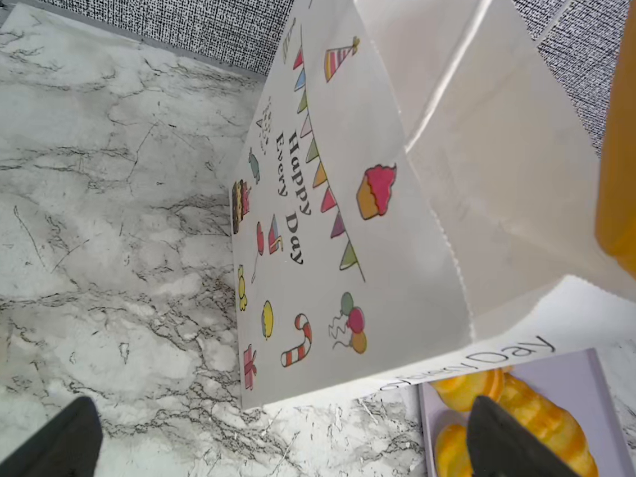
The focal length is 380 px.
Input: For the next grasp on the large croissant @ (x=550, y=422), shift left or shift right? Tell me briefly.
Output: Right, that's it.
Input: The white paper bag @ (x=419, y=266), left of the hand or right of it? Tell me briefly.
Output: That's right.
Input: For the tool to point directly at the white paper bag @ (x=419, y=266), does it move up or down in the camera picture? Tell me briefly.
Output: Up.
Input: How far ahead of the fingertips is the large croissant @ (x=550, y=422), measured along the gripper's pointing direction in inches? Tell me briefly.
Output: Looks like 6.9 inches.
Input: Ignoring left-right and up-down, how far ahead of the fingers along the tool axis is the white paper bag @ (x=419, y=266) in inches? Tell me briefly.
Output: Looks like 1.7 inches.
